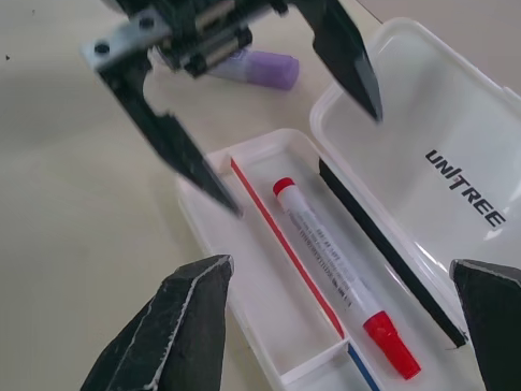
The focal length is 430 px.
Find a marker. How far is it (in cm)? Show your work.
Pixel: (360, 300)
Edge pixels: (276, 183), (412, 376)
Apparent size = √((412 - 276)² + (376 - 183)²) = 236 px
Actual size ≈ 13.3 cm
Depth = focal length × actual size / apparent size = 430 × 13.3 / 236 = 24.2 cm
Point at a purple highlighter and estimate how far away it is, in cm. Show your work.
Pixel: (266, 69)
Edge pixels: (251, 83), (257, 51)
Apparent size = √((257 - 251)² + (83 - 51)²) = 33 px
Actual size ≈ 2.4 cm
Depth = focal length × actual size / apparent size = 430 × 2.4 / 33 = 31.3 cm
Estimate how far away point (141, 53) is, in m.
0.171
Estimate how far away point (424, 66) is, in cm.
23.1
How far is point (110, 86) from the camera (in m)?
0.170
